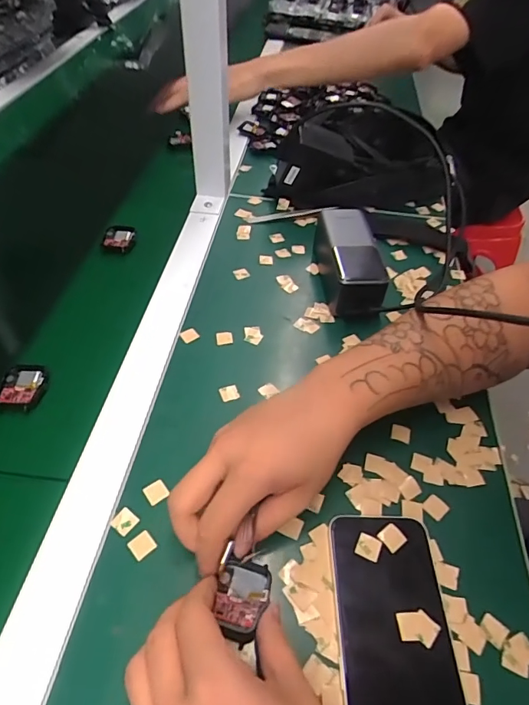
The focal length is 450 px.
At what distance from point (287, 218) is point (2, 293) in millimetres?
602

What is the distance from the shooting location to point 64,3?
111.7cm

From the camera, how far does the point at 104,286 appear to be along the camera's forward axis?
957mm

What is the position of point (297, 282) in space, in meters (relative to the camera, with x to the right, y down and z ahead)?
(0.037, -0.080, 0.514)

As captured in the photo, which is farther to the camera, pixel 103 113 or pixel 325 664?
pixel 103 113

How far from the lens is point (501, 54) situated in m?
0.92

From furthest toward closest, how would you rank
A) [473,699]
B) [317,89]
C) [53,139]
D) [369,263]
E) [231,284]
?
1. [53,139]
2. [317,89]
3. [231,284]
4. [369,263]
5. [473,699]

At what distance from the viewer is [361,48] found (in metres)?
0.74

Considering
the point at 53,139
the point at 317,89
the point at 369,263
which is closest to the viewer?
the point at 369,263

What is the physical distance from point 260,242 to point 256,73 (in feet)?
1.26

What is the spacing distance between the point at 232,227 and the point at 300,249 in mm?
95

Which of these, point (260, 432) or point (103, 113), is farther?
point (103, 113)

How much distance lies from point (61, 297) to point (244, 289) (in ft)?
1.96

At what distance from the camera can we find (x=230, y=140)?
759mm

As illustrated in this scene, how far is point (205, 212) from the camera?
0.60 meters

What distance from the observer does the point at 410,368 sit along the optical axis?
1.129 ft

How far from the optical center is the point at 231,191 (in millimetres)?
636

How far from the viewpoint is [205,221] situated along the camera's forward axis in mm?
593

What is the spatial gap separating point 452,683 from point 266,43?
128.9 centimetres

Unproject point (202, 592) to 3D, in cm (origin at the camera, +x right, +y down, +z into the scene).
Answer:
(-3.5, 13.6, 25.6)

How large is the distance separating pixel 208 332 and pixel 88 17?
120.7 centimetres

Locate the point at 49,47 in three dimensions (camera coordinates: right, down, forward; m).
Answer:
(-0.495, -0.702, 1.040)
